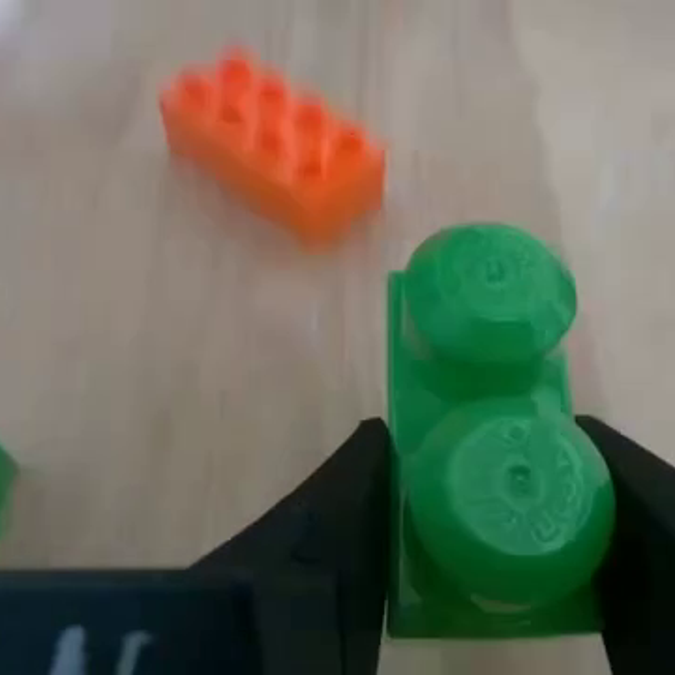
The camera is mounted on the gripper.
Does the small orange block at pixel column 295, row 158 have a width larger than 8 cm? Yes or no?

no

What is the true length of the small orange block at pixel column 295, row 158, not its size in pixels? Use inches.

2.7

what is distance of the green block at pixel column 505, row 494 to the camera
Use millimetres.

73

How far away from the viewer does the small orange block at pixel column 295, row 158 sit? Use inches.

6.5

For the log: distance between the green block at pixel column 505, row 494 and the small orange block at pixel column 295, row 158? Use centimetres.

12.2

